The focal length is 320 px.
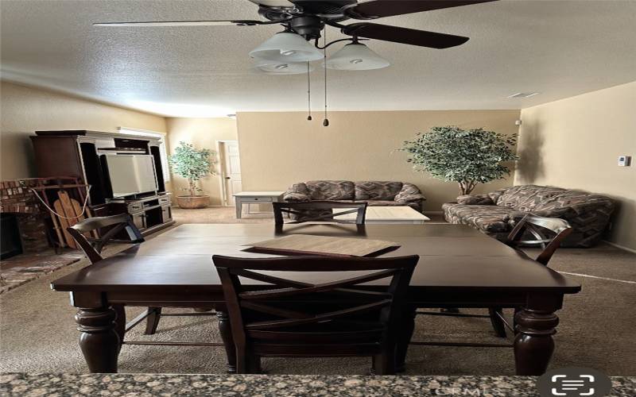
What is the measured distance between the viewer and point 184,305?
1297 millimetres

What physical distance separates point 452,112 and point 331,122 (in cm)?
249

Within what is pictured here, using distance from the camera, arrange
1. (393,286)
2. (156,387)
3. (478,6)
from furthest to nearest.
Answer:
(478,6) > (393,286) > (156,387)

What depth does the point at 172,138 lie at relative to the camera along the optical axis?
316 inches

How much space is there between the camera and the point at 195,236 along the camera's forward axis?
1996 millimetres

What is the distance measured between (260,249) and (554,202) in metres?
4.41

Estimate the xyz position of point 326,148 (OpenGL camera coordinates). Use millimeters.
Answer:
(177, 1068, -6855)

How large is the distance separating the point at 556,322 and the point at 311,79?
3.38 m

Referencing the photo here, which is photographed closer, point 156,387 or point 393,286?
point 156,387

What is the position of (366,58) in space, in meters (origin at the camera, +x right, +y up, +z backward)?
(0.25, 0.72, -1.67)

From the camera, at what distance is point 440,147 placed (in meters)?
5.91

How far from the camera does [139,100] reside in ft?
17.2

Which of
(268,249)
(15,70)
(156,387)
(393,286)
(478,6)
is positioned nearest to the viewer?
(156,387)

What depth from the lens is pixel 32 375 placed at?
1.95 ft

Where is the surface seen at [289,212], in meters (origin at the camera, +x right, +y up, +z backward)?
(-0.22, -0.11, -2.56)

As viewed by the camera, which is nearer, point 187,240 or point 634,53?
point 187,240

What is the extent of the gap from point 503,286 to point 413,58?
8.04 feet

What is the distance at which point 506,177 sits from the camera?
6.74 meters

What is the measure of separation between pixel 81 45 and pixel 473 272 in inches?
127

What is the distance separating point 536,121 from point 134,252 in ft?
22.7

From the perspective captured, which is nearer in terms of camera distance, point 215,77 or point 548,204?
point 215,77

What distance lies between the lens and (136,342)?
1859 millimetres

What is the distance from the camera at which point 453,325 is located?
7.75 ft
